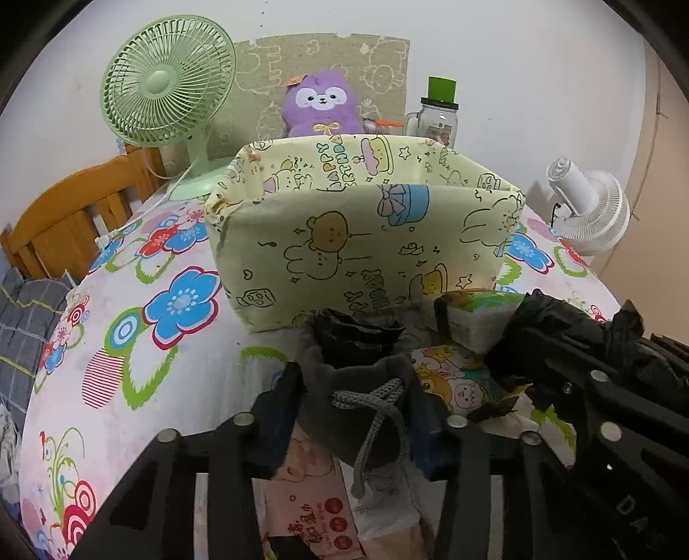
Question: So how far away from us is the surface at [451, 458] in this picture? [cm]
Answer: ~6.3 centimeters

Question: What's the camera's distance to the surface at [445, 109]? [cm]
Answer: ~36.1 centimeters

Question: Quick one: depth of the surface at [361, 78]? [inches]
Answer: ~16.0 inches

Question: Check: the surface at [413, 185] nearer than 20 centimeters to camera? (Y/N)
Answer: Y

